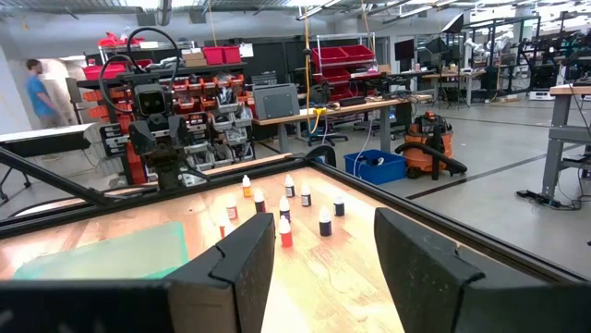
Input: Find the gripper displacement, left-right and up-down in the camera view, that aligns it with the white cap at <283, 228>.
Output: Left: 3.1 centimetres / down: 18.7 centimetres
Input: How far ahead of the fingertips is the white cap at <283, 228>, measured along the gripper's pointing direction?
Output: About 29.4 centimetres
